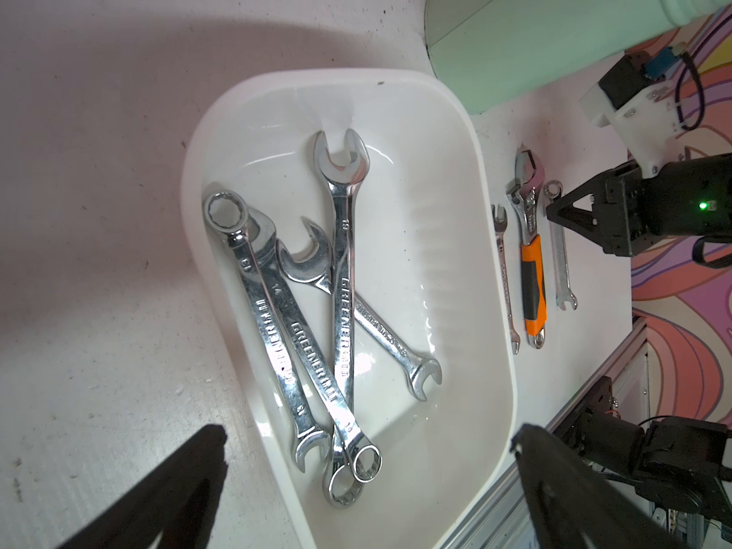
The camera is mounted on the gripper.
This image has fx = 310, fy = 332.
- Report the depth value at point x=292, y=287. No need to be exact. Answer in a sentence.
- Point x=292, y=287 lies at roughly 191 mm from the camera.
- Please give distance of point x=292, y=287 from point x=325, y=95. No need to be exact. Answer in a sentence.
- A string stretched from point x=292, y=287 to point x=325, y=95 would measure 102 mm.
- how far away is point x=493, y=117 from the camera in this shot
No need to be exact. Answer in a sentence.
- The range from the camera to point x=493, y=117 is 290 mm.
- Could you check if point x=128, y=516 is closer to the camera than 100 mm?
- Yes.
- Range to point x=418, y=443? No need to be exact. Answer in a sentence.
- From the lens, point x=418, y=443 is about 243 mm away.
